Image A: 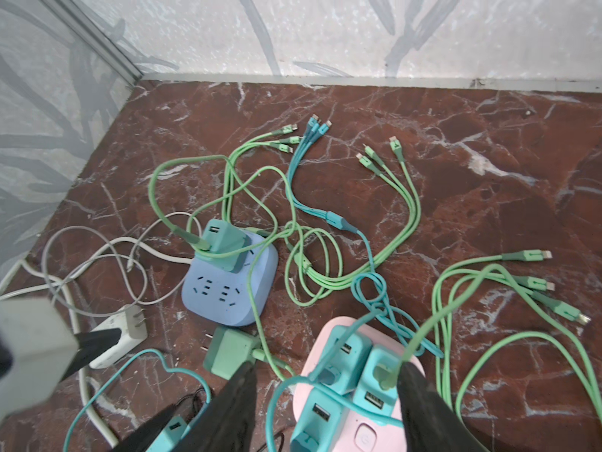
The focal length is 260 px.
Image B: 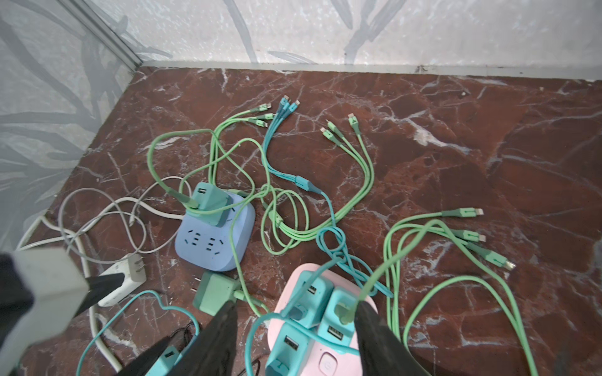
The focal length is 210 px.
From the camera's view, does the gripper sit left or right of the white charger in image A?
right
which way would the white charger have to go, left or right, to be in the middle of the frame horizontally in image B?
right
